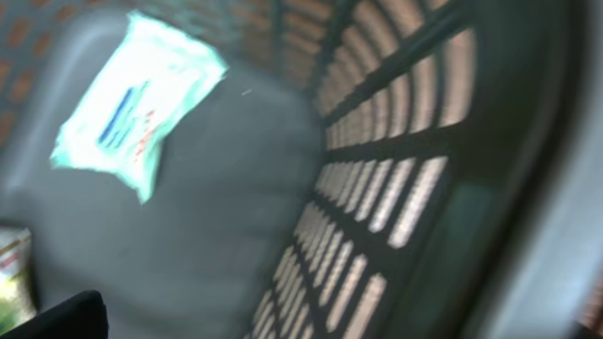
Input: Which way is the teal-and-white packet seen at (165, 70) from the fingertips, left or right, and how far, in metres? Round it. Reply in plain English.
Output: The arm's lateral step to align the jaws with the teal-and-white packet seen at (165, 70) is 0.10m left.
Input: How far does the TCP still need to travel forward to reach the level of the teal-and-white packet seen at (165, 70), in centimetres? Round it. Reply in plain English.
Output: The approach-axis offset between the TCP and the teal-and-white packet seen at (165, 70) is 24cm.
